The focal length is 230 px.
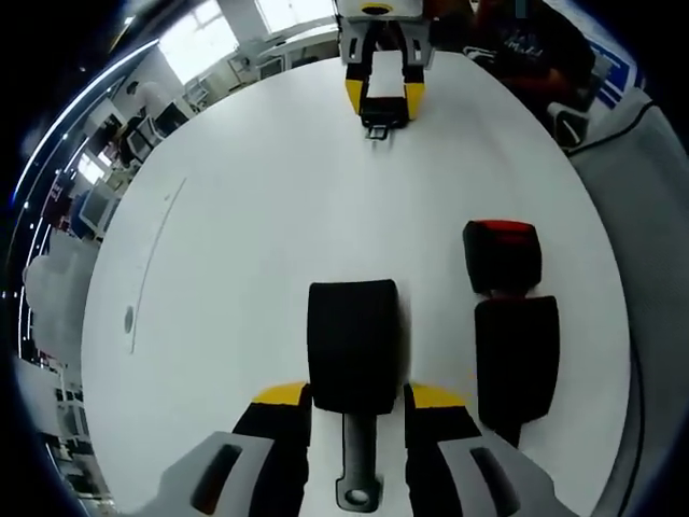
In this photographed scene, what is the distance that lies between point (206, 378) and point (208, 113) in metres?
0.656

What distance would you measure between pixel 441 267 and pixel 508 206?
90mm

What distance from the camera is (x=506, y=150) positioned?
0.182 m

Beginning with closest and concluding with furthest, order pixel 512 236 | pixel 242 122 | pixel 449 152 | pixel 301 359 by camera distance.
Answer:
pixel 512 236, pixel 301 359, pixel 449 152, pixel 242 122

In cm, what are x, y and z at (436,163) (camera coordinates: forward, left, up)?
(18.8, -7.7, 10.6)

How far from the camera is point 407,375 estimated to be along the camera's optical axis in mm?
132

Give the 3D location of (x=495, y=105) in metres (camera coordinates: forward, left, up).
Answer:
(0.217, -0.207, 0.250)

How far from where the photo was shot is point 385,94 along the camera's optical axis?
0.254m

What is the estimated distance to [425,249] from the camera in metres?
0.160

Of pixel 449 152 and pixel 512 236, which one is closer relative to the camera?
pixel 512 236

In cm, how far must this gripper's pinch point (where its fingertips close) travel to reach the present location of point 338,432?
4.9

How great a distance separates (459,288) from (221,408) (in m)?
0.211

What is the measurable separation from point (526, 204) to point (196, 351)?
0.331m

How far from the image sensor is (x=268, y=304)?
168mm

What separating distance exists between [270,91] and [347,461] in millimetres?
596

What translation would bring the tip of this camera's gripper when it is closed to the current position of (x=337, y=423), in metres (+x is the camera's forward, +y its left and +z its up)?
(0.013, 0.015, -0.040)

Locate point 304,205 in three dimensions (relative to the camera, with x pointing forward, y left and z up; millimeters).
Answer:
(196, 45, 63)

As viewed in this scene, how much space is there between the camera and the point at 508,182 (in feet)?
0.548

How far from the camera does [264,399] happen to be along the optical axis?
7.9 centimetres

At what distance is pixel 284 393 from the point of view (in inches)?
3.43

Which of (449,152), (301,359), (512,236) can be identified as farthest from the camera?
(449,152)

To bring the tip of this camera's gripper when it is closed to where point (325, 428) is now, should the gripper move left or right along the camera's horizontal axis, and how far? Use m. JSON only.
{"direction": "left", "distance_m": 0.023}

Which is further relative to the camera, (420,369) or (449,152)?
(449,152)

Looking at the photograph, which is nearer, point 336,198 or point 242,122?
point 336,198

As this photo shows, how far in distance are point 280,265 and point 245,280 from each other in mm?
35

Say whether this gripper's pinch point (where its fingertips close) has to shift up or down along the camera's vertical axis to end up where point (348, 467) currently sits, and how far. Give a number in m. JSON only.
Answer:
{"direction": "down", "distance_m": 0.060}

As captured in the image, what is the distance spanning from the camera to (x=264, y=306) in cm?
16.8
